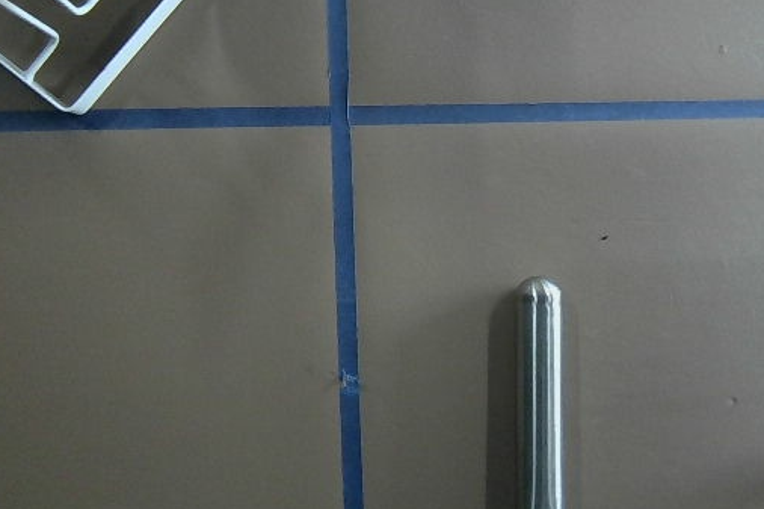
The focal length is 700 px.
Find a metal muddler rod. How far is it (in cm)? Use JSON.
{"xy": [541, 423], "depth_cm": 35.2}
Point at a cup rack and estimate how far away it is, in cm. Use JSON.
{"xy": [71, 21], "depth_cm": 33.3}
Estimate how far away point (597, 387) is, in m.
0.372
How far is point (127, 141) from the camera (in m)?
0.339
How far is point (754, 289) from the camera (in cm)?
38.4
